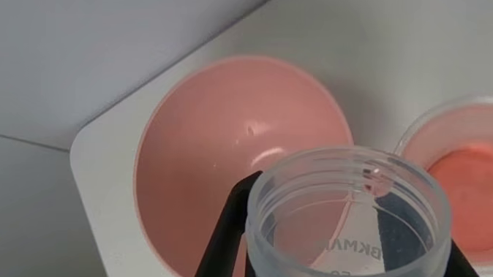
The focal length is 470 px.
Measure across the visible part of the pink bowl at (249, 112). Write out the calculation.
Actual span ≈ 14.3 cm
Edges: (140, 219), (310, 75)
Apparent span = √((310 - 140)² + (219 - 75)²) = 223 px
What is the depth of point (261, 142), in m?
0.35
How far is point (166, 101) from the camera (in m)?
0.31
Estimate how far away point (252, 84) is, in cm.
31.4
